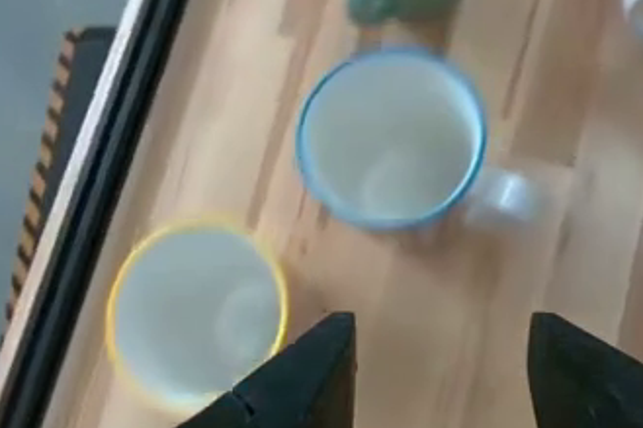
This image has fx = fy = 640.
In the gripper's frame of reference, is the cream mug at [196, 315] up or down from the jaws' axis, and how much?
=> down: 3.3 inches
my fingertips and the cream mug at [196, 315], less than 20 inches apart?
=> yes
